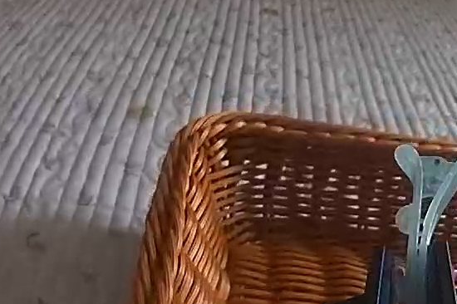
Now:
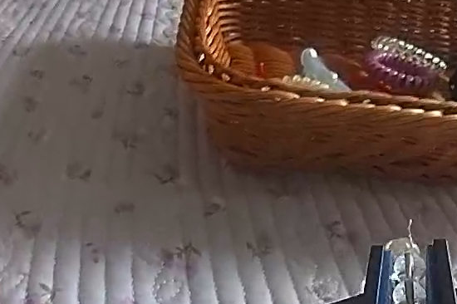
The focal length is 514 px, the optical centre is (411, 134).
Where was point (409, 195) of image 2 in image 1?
out of view
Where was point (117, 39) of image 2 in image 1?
[87, 216]
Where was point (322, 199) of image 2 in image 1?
out of view
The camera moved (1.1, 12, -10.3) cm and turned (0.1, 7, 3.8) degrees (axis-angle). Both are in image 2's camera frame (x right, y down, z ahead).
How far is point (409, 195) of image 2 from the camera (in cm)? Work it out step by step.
In image 1: out of view, so can't triangulate
Depth ≈ 26.9 cm
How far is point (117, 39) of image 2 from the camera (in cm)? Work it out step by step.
In image 1: (87, 216)
Lens distortion: too large to triangulate
Depth ≈ 30.6 cm
